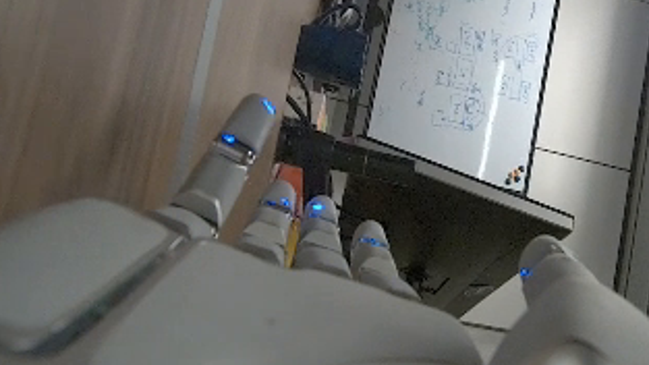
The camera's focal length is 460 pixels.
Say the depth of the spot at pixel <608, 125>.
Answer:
214.2 cm
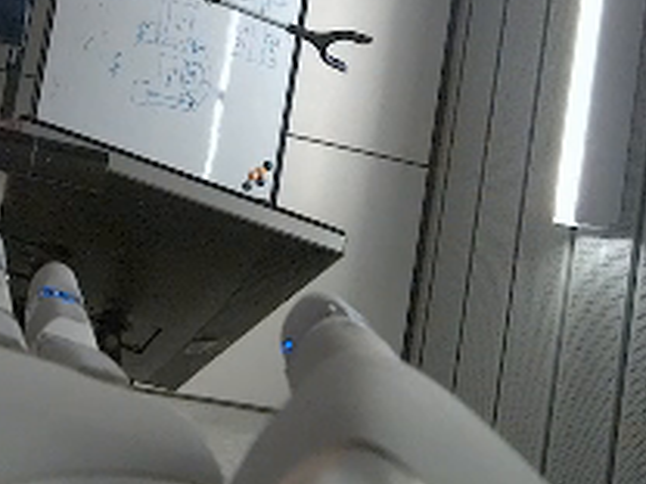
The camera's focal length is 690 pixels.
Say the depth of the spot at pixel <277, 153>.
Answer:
214.1 cm
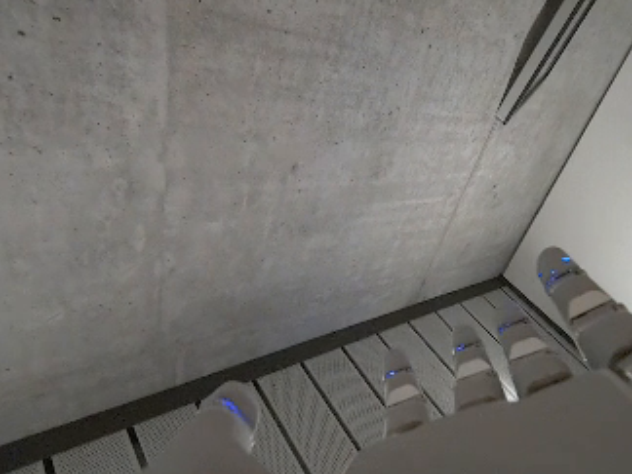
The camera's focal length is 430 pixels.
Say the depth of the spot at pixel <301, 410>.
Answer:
147.7 cm
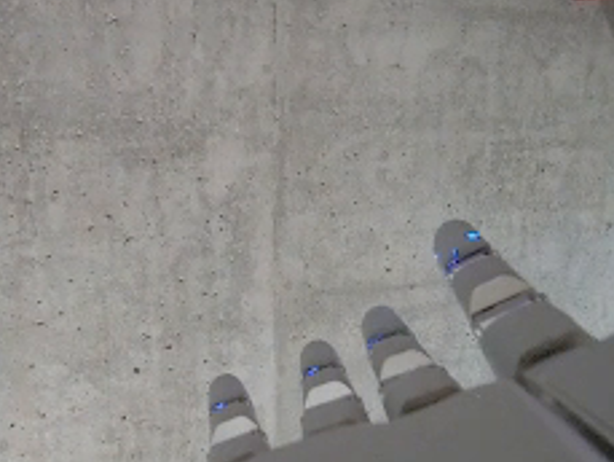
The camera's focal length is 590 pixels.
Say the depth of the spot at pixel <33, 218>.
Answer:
73.9 cm
